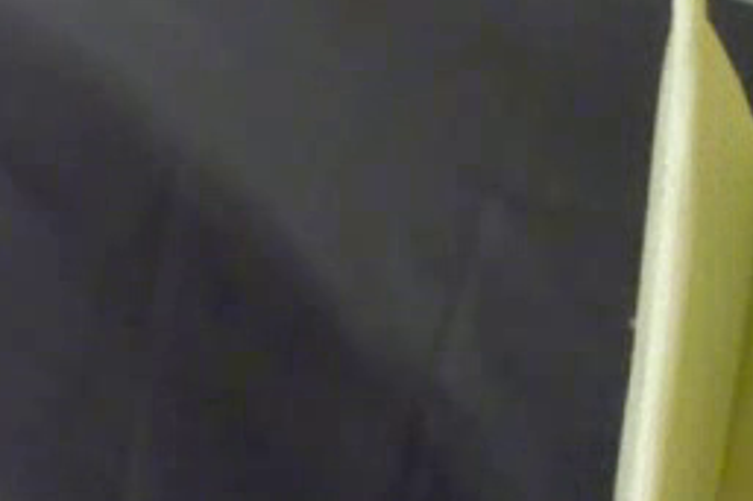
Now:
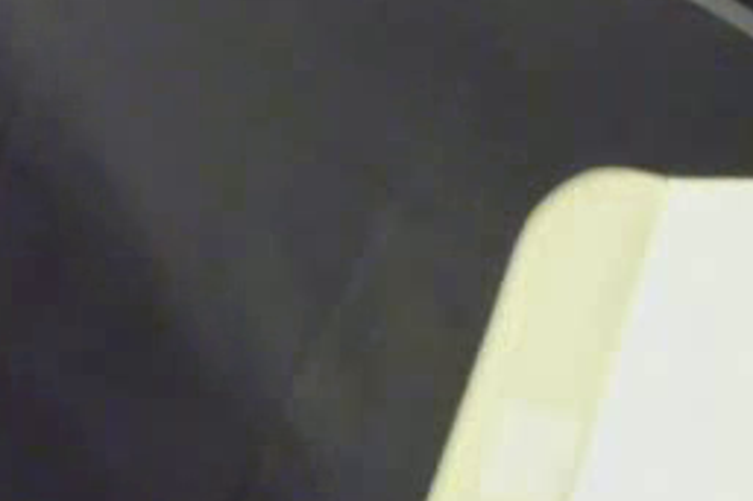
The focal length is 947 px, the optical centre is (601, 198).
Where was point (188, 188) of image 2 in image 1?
[322, 214]
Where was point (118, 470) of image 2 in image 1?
[304, 441]
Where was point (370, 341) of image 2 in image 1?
[491, 313]
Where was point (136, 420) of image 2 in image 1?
[313, 400]
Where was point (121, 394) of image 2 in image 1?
[298, 381]
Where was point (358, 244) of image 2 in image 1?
[467, 237]
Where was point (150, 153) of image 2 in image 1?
[286, 191]
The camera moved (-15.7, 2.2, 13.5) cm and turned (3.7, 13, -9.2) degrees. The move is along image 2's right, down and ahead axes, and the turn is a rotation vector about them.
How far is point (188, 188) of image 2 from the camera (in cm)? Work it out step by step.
Same point in image 1: (322, 214)
Lens distortion: too large to triangulate
Depth by eye ≈ 70.3 cm
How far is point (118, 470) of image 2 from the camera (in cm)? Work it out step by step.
Same point in image 1: (304, 441)
Lens distortion: too large to triangulate
Depth by eye ≈ 66.3 cm
